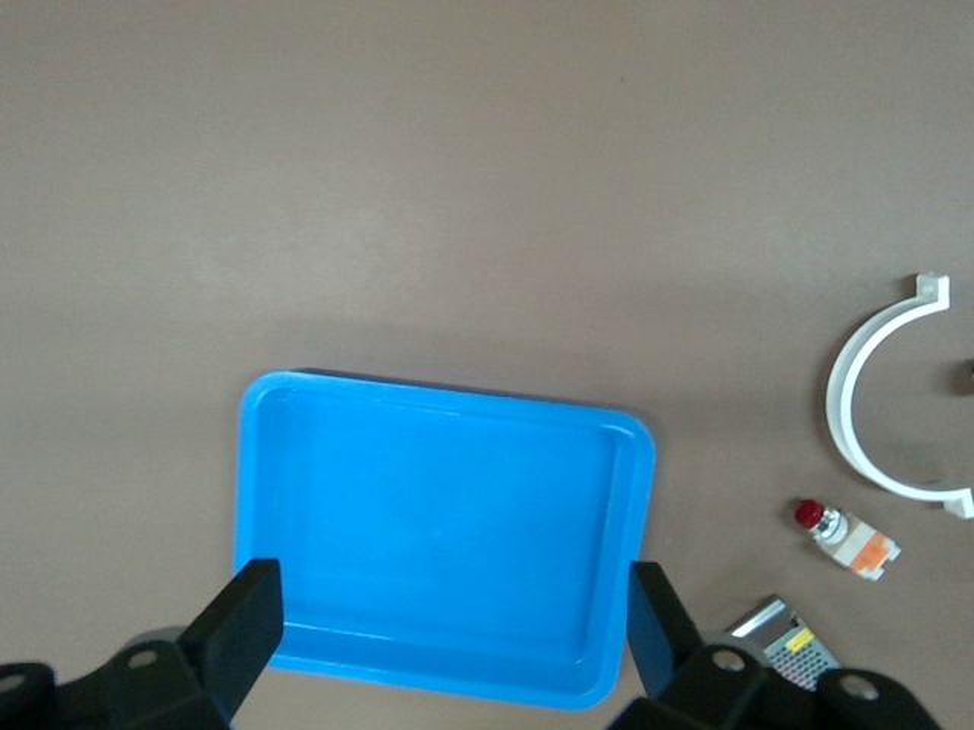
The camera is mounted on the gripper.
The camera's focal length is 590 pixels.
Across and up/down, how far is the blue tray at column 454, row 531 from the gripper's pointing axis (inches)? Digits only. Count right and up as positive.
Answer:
-0.9, -4.2
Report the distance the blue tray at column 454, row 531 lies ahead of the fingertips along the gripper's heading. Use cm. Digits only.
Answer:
33.7
